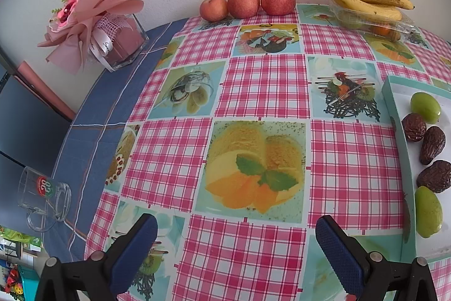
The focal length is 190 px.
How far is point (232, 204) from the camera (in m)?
0.196
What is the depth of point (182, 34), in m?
0.378
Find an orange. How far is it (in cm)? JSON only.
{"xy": [265, 200], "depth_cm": 18.9}
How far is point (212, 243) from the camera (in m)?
0.183
